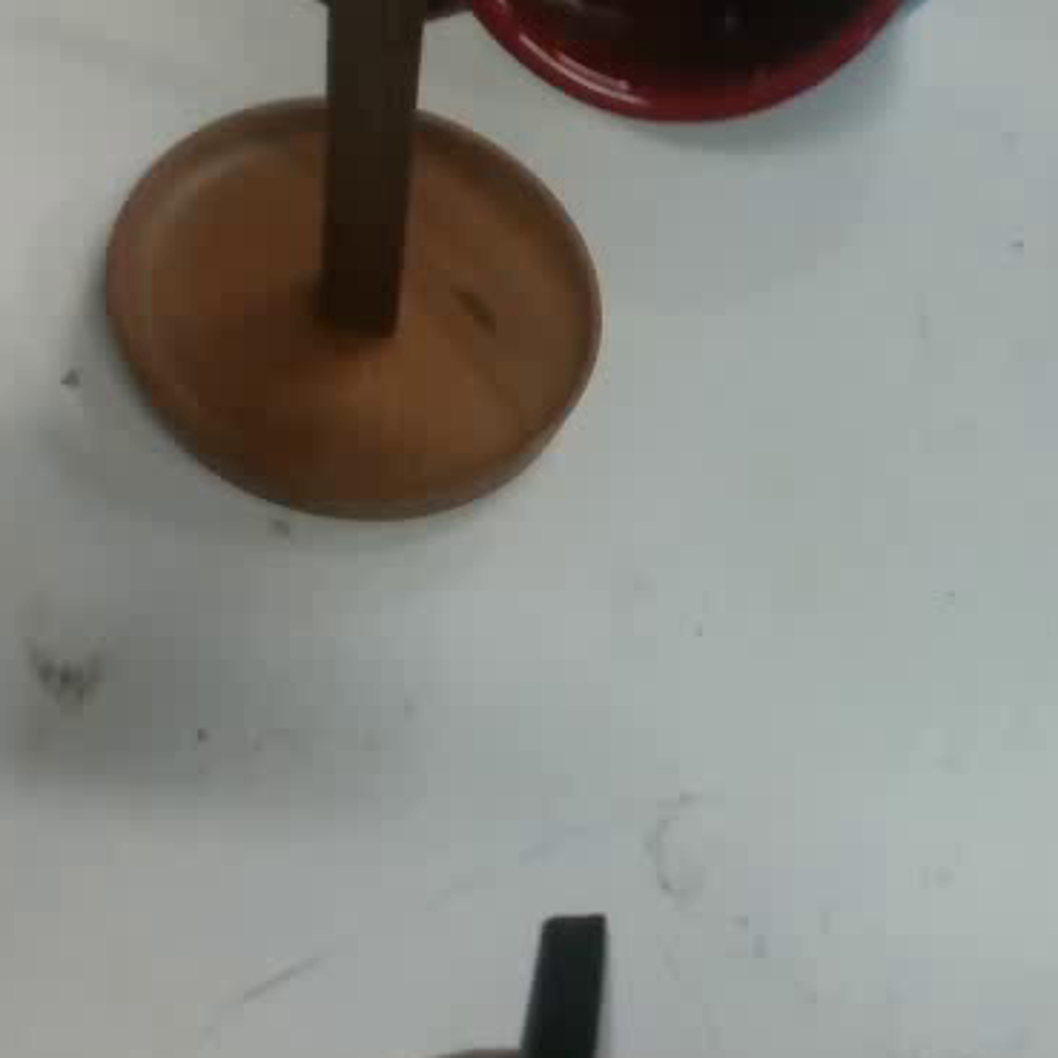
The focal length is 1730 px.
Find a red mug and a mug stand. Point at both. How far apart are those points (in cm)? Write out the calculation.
Red mug: pixel (689, 18), depth ≈ 39.0 cm
Mug stand: pixel (351, 308), depth ≈ 52.2 cm
Difference in the image plane ≈ 11.0 cm
Depth difference = 52.2 − 39.0 = 13.2 cm
Total distance = √(difference in the image plane² + depth difference²) = √(11.0² + 13.2²) = 17.2 cm
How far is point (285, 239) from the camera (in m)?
0.54
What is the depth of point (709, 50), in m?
0.37
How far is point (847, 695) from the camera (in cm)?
52.9
